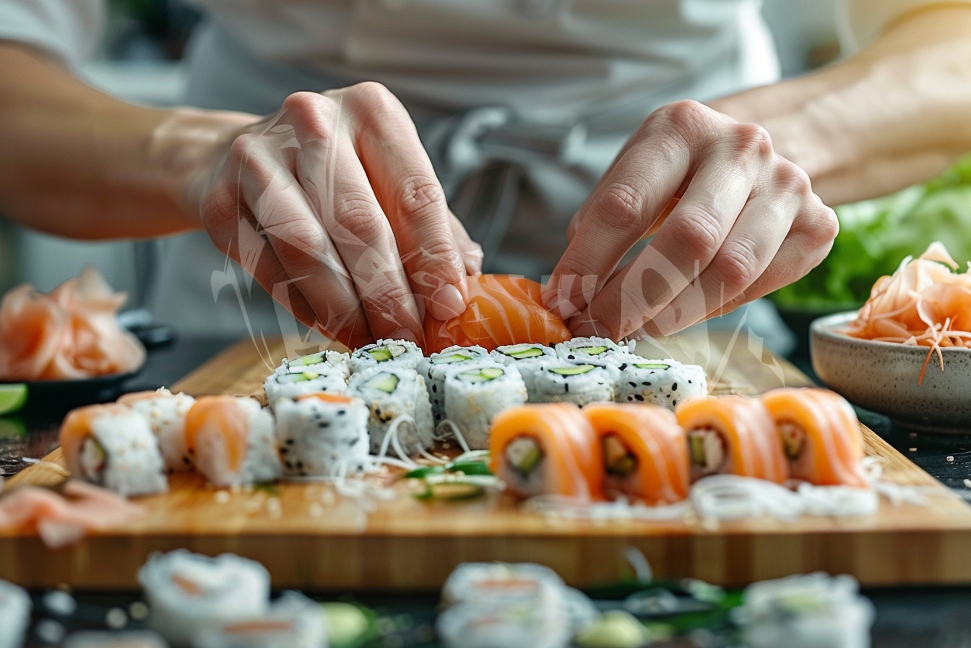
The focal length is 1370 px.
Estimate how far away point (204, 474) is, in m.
0.476
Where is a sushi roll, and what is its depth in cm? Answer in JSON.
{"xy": [732, 438], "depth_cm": 45.0}
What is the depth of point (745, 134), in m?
0.550
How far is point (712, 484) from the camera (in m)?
0.443
